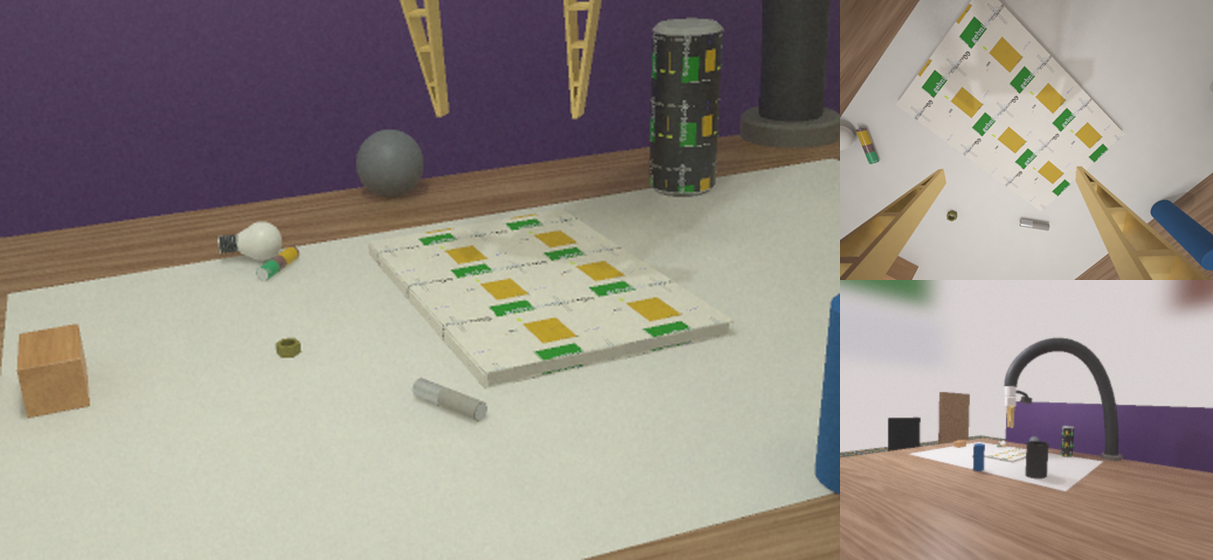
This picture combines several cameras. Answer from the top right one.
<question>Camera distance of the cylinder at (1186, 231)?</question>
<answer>The camera depth at the cylinder at (1186, 231) is 0.234 m.</answer>
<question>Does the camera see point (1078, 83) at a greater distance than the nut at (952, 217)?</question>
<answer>no</answer>
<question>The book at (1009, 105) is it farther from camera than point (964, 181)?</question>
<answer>no</answer>
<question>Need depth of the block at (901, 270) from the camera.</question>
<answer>Seen from the camera, the block at (901, 270) lies at a depth of 0.276 m.</answer>
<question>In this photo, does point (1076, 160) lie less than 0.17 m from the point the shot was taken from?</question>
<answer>no</answer>
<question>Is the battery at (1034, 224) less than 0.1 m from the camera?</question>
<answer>no</answer>
